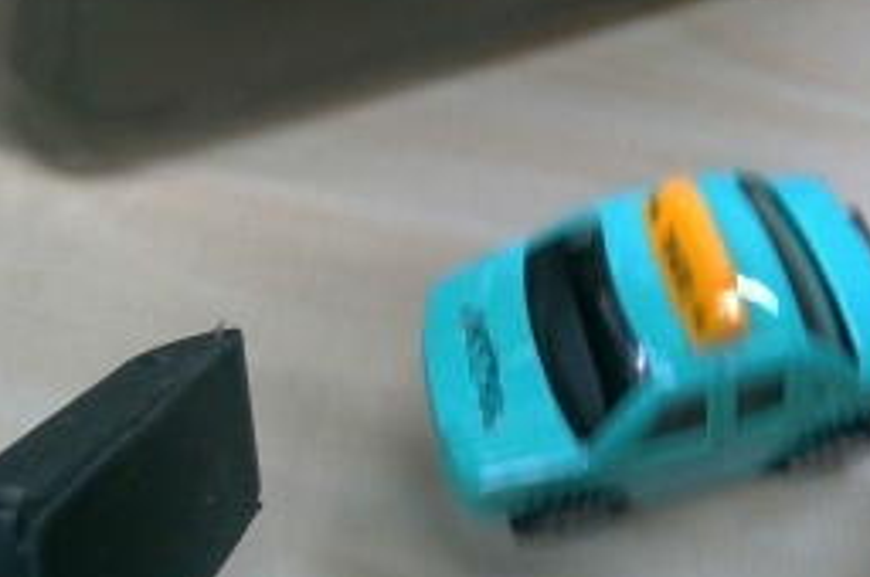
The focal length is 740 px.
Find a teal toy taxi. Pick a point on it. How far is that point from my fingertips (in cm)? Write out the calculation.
Where the fingertips would meet: at (604, 344), depth ≈ 11.2 cm
Teal toy taxi: at (684, 337), depth ≈ 8.4 cm
Ahead = object depth - fingertip depth = 8.4 - 11.2 = -2.8 cm
Right of the fingertips ≈ 0.7 cm
Down from the fingertips ≈ -0.2 cm
Total distance = √(ahead² + right² + down²) = √((-2.8)² + 0.7² + (-0.2)²) = 2.9 cm
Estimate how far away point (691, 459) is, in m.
0.094
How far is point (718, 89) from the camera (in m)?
0.146
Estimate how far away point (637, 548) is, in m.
0.105
